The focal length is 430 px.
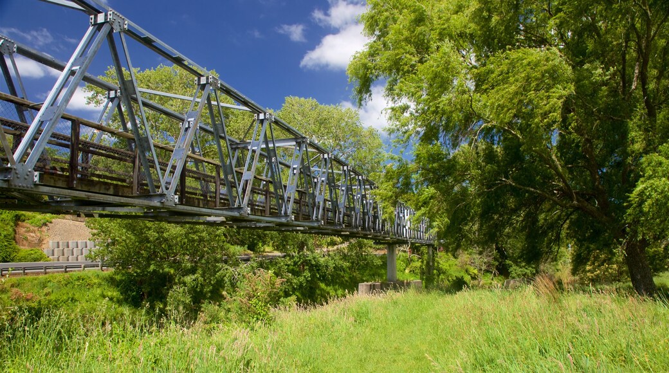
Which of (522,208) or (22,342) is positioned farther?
(522,208)

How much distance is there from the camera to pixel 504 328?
22.9ft

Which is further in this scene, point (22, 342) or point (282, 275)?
point (282, 275)

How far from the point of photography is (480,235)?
16.8m

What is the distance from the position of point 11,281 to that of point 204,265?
25.5 feet

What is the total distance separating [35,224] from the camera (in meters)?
28.0

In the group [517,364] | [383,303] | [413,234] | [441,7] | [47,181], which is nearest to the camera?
[517,364]

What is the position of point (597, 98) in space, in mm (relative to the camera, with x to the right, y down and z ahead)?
(7428, -2500, 12023)

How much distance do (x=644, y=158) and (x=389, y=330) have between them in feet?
24.7

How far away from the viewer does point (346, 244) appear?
1572 inches

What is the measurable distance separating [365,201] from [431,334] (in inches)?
579

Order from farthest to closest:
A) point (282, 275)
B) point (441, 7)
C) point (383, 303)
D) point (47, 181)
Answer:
point (282, 275) → point (441, 7) → point (383, 303) → point (47, 181)

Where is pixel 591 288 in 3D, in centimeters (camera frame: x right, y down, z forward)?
(458, 182, 757)

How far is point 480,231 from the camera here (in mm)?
16672

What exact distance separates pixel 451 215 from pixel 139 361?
36.8 feet

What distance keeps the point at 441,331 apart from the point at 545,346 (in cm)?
287

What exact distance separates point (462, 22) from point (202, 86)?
31.2 ft

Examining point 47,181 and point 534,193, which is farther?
point 534,193

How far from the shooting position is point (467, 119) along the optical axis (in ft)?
44.9

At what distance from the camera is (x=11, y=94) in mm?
7867

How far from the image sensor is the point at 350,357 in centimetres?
773

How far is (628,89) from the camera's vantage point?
42.5 feet

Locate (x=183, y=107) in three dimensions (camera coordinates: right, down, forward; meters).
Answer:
(-10.88, -5.69, 30.69)
